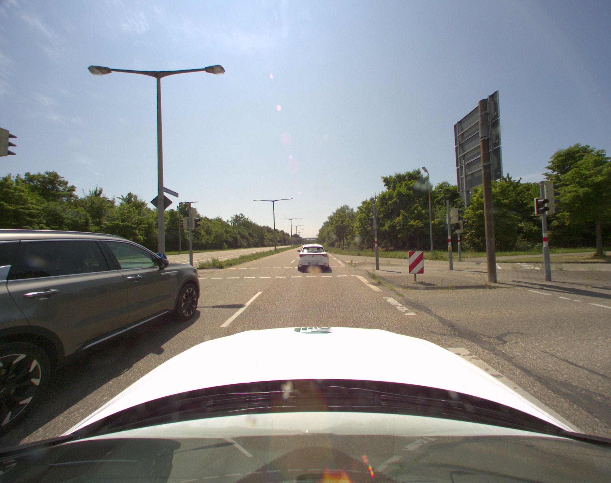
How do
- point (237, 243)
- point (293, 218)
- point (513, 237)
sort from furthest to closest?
point (237, 243) → point (293, 218) → point (513, 237)

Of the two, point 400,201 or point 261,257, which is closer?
point 261,257

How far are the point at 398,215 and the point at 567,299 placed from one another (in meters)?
27.9

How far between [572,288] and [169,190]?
15.3 metres

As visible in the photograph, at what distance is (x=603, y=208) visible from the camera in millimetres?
14233

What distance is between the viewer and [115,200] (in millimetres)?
38426

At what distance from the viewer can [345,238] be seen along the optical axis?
41.9 metres

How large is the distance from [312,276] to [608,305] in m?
8.29

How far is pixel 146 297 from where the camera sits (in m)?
3.57

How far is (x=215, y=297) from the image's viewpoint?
256 inches

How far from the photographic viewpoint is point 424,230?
2795 centimetres

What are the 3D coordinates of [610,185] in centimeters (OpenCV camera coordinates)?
(1843, -332, 1401)

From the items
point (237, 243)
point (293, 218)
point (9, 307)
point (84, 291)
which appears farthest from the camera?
point (237, 243)

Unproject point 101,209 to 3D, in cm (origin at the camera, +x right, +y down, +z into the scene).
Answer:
(-3075, -443, 3372)

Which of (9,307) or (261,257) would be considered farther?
(261,257)

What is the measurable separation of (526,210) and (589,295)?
1154 inches

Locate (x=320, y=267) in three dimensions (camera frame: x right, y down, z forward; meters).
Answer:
(0.57, 1.35, 11.60)

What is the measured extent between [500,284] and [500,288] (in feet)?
2.25

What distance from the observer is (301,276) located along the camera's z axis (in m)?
10.6

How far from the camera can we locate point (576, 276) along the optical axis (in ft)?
28.5

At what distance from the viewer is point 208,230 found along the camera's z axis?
61012 millimetres

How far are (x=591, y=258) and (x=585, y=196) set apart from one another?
3960 millimetres

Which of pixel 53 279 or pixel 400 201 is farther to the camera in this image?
pixel 400 201
